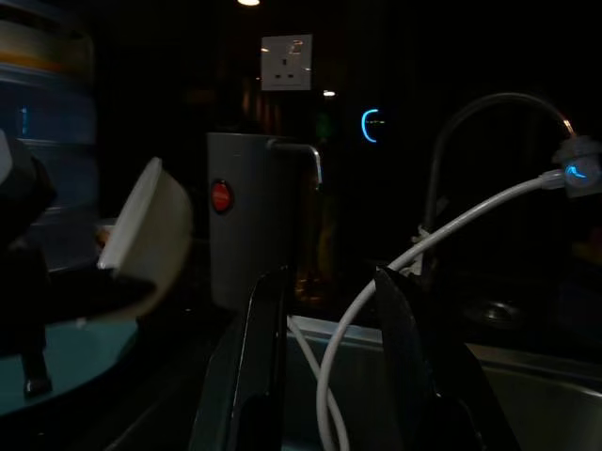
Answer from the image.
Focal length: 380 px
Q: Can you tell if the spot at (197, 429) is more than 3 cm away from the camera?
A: yes
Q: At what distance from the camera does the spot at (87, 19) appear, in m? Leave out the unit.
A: 0.606
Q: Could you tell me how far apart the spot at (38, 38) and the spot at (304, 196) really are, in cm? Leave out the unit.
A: 43.7
